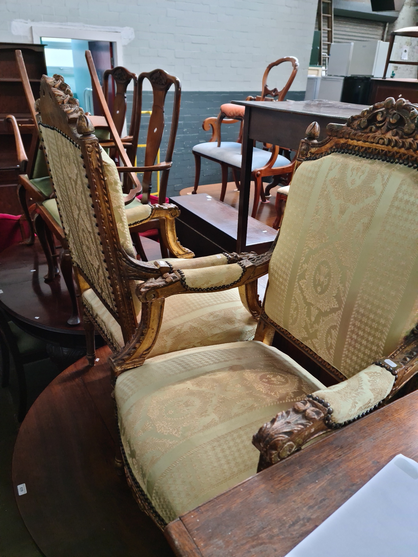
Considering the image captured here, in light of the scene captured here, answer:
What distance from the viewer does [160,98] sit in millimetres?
2174

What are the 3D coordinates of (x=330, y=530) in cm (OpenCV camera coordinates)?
(13, 27, 45)

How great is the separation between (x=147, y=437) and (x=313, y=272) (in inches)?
18.9

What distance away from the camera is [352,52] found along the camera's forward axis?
19.1 ft

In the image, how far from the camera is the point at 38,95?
3680 millimetres

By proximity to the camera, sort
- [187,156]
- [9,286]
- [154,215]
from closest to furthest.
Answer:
1. [154,215]
2. [9,286]
3. [187,156]

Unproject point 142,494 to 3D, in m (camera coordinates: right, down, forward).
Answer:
(-0.13, 0.42, 0.79)

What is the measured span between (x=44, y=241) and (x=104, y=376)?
86 cm

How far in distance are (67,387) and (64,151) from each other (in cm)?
81

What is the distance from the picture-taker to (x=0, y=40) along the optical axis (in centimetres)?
328

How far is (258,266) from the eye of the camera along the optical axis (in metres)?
1.08

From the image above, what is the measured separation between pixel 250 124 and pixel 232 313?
121cm

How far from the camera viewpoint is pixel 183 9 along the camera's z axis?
4004 millimetres

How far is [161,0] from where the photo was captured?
12.6 ft

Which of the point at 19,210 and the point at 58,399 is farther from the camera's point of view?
the point at 19,210

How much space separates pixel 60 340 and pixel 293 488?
141 centimetres

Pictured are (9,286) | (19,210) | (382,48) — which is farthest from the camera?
(382,48)

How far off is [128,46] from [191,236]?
2.35 m

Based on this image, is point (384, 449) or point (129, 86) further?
point (129, 86)

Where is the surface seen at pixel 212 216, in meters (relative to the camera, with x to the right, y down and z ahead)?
(0.02, -0.37, 2.45)

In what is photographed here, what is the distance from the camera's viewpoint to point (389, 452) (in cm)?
54

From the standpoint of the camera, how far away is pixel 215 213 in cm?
250

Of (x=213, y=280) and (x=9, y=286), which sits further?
(x=9, y=286)
